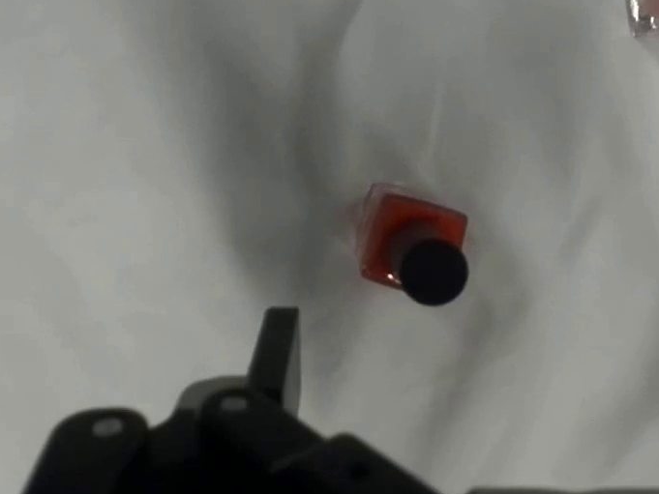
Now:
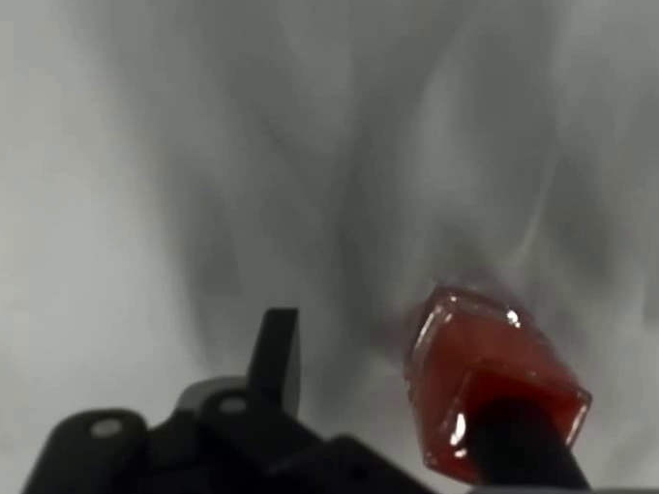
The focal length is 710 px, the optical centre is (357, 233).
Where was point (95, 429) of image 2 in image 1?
on the gripper
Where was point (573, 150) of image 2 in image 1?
[453, 76]
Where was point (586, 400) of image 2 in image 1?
[463, 220]
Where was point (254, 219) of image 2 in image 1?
[237, 143]
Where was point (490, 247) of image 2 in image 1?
[404, 150]
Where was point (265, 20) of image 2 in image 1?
[234, 5]
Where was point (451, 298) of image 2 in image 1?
[379, 186]
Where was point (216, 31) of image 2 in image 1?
[201, 15]
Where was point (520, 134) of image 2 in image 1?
[414, 68]
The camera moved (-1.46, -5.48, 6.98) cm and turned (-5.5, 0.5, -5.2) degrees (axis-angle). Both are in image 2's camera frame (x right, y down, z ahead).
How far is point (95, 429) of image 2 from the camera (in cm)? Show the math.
In image 1: it moves with the camera, so can't triangulate
Estimated depth ~ 10.5 cm
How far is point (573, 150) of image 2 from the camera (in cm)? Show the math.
In image 1: (453, 76)
Lens distortion: small
Corrected for the turn = (453, 76) rotated by (5.5, -0.5, 5.2) degrees = (466, 12)
Parallax in y = 12 - 150 = -138 px
Pixels from centre = 12 - 233 = -221 px
Depth = (focal length * move down - pixels from centre * move ahead) / parallax = (710 * (-5.48) - (-221) * 6.98) / (-138) = (-3890.8 - (-1542.58)) / (-138) = -2348.22 / (-138) = 17.0 cm
